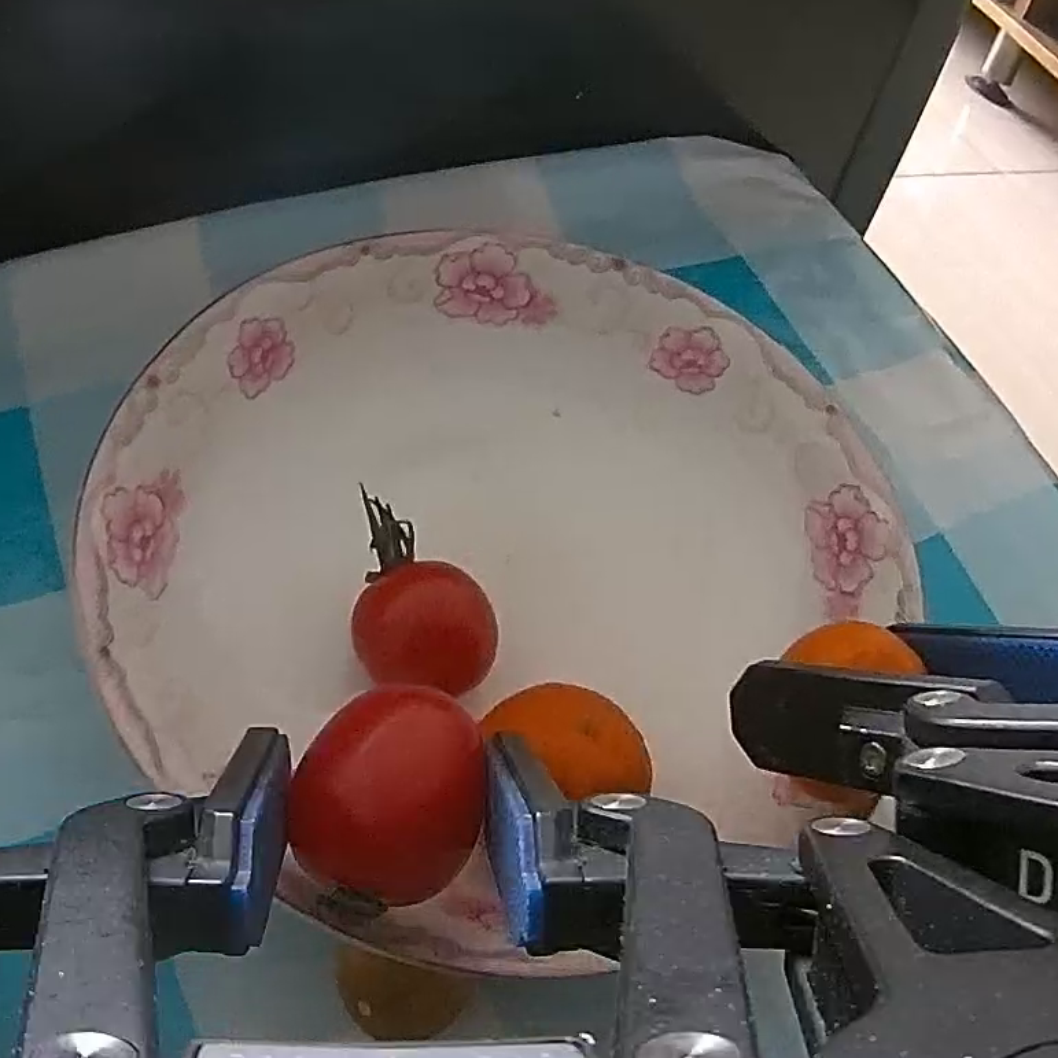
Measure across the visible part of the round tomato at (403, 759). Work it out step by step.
Real size ≈ 3.1 cm
Edge pixels: (354, 890), (430, 688)
Size in pixels = √((430 - 354)² + (890 - 688)²) = 216 px
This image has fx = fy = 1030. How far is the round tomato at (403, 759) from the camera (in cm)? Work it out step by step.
Distance = focal length × real size / size in pixels = 1030 × 3.1 / 216 = 14.8 cm
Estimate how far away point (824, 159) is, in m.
0.380
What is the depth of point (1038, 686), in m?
0.151
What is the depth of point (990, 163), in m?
1.003
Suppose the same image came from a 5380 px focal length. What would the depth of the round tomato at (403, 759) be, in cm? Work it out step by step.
Distance = focal length × real size / size in pixels = 5380 × 3.1 / 216 = 77.2 cm
